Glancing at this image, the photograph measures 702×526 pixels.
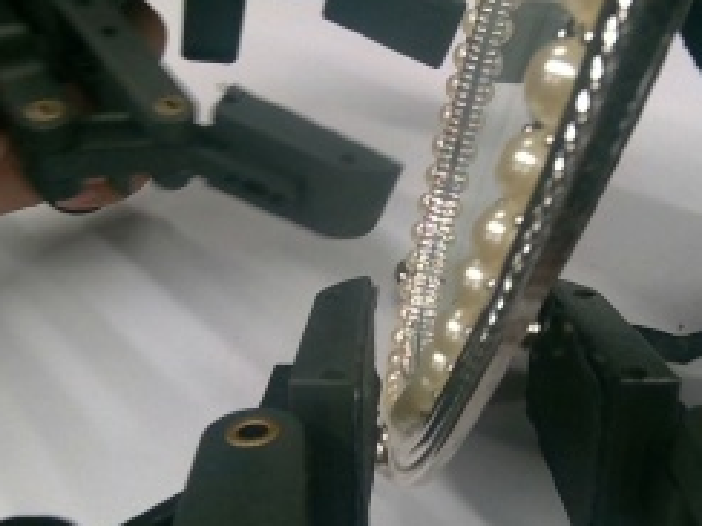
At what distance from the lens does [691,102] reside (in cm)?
21.4

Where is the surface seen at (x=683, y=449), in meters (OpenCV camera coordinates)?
(0.037, 0.021, 0.065)

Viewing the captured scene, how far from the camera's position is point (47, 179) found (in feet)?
0.482

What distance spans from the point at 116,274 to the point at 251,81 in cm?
12.0

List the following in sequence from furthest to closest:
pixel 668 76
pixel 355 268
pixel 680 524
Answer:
pixel 668 76 > pixel 355 268 > pixel 680 524

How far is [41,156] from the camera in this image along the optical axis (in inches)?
5.51

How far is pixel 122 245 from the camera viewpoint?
0.240 metres

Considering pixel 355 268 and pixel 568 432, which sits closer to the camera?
pixel 568 432

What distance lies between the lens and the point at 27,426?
0.626ft

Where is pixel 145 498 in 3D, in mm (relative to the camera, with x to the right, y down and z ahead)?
(-53, 61, 163)

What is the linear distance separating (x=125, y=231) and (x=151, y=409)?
0.286ft

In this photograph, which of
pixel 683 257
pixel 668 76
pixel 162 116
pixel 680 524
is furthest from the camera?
pixel 668 76

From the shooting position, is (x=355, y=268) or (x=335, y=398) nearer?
(x=335, y=398)

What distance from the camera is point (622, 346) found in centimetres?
7.8

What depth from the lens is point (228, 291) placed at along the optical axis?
209mm

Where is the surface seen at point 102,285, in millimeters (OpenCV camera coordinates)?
(-87, 8, 227)

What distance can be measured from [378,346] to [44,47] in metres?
0.108

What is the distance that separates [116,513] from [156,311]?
68mm

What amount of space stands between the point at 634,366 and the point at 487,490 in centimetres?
8.0

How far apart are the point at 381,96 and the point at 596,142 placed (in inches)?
8.31

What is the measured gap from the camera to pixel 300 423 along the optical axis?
70 mm

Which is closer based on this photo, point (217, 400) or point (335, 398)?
point (335, 398)

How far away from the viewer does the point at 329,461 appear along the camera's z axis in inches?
2.94
